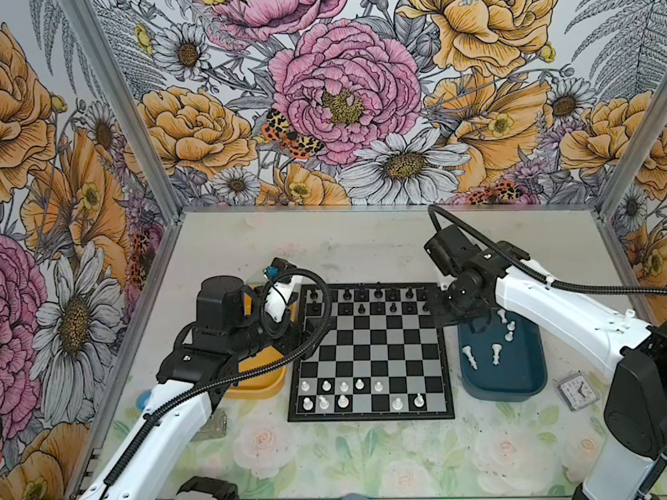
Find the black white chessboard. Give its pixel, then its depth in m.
(383, 356), 0.940 m
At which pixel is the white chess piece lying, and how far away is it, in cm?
(466, 347), 95.3 cm
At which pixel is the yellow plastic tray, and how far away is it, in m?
(265, 386), 0.855 m
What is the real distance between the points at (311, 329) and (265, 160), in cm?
60.7
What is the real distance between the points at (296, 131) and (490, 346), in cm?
66.7
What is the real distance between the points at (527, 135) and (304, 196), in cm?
59.8
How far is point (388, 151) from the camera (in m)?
1.132
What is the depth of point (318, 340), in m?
0.740
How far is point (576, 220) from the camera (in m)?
1.229
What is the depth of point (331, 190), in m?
1.237
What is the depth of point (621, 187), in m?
1.200
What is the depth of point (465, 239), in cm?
70.4
